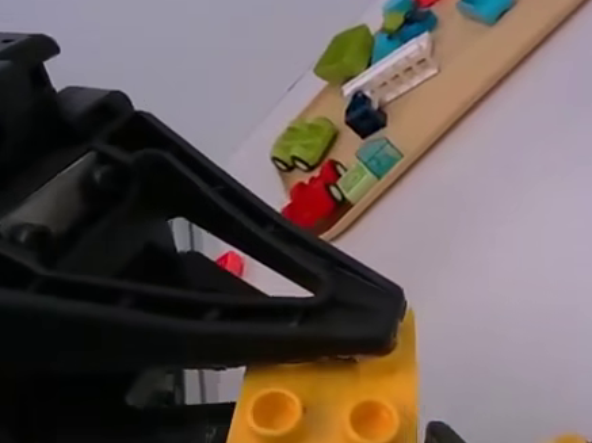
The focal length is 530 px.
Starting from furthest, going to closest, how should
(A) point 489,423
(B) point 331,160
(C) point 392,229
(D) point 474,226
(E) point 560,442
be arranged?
(B) point 331,160 > (C) point 392,229 > (D) point 474,226 > (A) point 489,423 > (E) point 560,442

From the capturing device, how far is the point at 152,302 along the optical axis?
0.092m

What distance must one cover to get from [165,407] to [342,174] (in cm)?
44.0

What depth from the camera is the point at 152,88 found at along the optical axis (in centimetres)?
79.4

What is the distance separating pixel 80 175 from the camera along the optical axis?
0.114m

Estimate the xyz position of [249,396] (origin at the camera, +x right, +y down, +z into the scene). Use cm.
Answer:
(-0.8, 3.0, 9.0)

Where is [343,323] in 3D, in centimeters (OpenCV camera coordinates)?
(0.8, 1.8, 9.2)

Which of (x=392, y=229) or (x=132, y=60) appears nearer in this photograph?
(x=392, y=229)

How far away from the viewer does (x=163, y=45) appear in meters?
0.768

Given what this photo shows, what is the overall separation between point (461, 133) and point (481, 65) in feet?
0.261

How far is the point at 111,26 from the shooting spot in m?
0.742

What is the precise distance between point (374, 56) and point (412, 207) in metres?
0.252

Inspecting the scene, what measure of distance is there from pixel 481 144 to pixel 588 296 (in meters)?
0.181

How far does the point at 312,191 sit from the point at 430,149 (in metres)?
0.117

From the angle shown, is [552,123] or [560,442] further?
[552,123]

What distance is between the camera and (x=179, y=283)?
0.147 m

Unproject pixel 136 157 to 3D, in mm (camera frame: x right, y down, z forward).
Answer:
(-35, -14, 118)

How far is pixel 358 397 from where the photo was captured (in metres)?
0.089

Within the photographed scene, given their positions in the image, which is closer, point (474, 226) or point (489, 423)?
point (489, 423)

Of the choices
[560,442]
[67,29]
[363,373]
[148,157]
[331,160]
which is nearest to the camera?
[363,373]

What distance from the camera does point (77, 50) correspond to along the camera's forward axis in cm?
75.1

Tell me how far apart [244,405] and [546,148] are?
0.364 meters

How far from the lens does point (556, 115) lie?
15.65 inches
